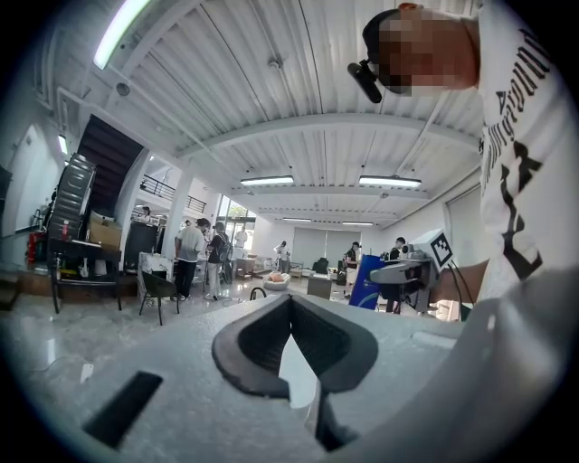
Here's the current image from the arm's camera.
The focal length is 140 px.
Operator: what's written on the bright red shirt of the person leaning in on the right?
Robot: the shirt on that person is actually white with black lettering, not red.
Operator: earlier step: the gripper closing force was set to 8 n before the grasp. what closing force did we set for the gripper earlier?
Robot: the closing force was set to 8 n.
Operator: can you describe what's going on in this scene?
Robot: it's a big bright room with a white ribbed ceiling and long strip lights, seen through a wide fisheye lens. dark gripper jaws sit over a pale surface in front, and someone in a white top with black lettering leans in on the right. more people are standing around further back, with some dark chairs on the left.
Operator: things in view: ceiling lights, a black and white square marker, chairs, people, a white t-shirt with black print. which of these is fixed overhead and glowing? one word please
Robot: lights
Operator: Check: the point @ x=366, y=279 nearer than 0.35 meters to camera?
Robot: yep
